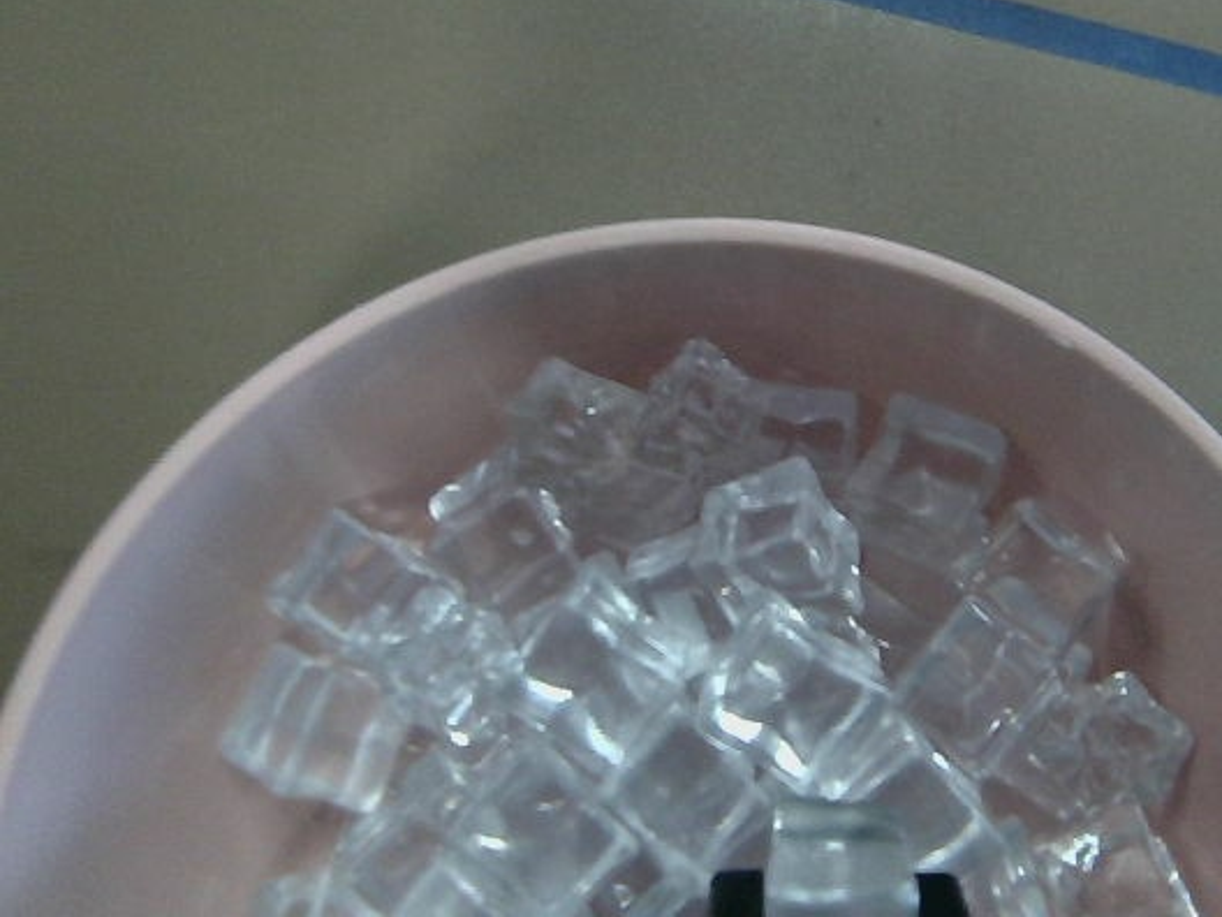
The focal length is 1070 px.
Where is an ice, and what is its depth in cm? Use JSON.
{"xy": [841, 857], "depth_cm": 14.0}
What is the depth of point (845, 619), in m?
0.191
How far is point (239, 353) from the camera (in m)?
0.243
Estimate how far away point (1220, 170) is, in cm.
25.9
